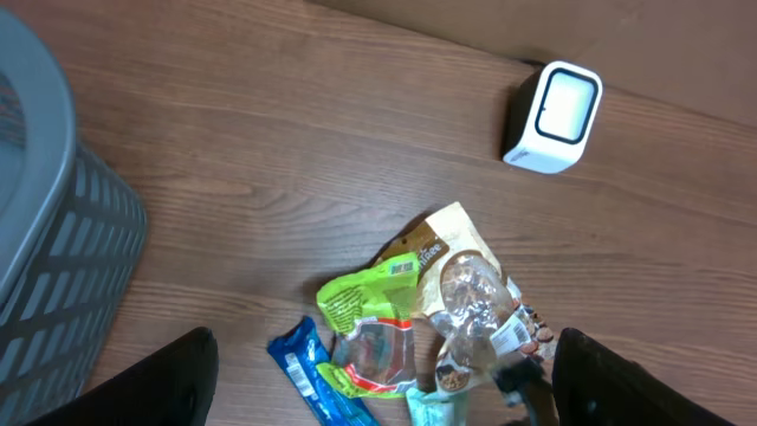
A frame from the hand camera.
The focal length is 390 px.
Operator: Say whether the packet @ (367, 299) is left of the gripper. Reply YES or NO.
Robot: YES
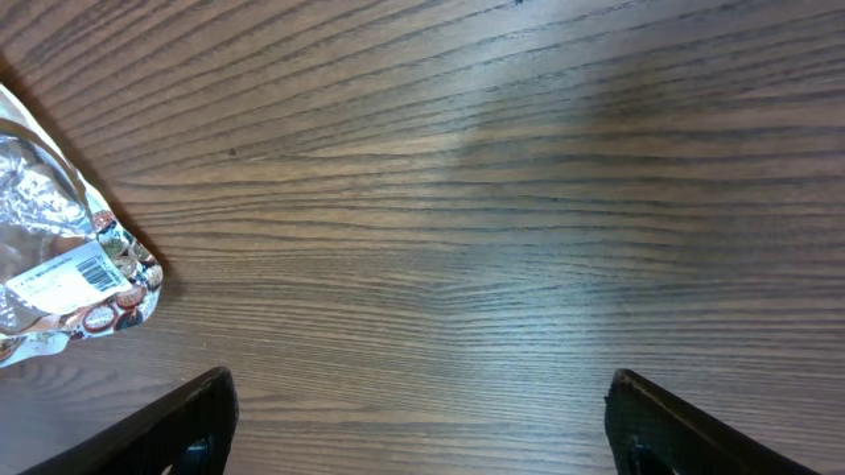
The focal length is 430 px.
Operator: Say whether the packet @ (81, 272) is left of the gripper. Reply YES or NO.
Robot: YES
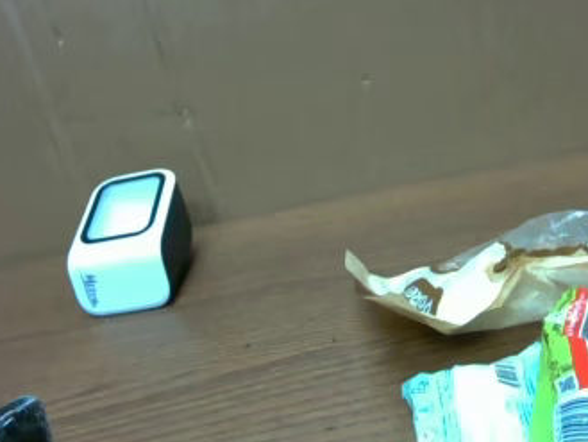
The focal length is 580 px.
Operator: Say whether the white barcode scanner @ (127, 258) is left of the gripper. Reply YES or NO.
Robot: YES
